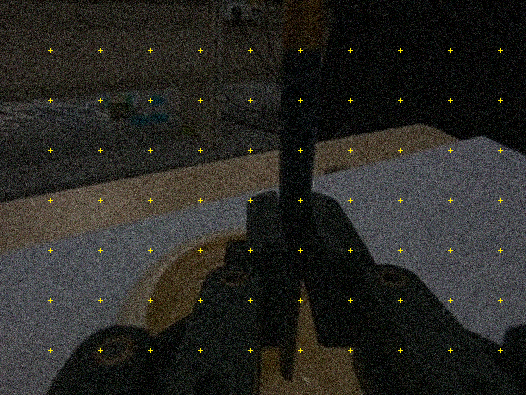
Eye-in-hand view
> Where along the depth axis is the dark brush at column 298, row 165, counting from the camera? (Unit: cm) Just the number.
9.1
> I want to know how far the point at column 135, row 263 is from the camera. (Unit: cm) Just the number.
26.4
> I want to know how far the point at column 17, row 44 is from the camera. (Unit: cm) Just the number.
115.9
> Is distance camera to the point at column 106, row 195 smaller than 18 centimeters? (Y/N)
N.
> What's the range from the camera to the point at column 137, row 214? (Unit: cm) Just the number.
33.8
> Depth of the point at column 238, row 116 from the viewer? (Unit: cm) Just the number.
204.1
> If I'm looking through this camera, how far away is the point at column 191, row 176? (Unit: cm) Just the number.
40.0
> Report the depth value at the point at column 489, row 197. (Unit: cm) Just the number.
39.0
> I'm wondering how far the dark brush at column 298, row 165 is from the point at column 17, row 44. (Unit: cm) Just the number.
143.1
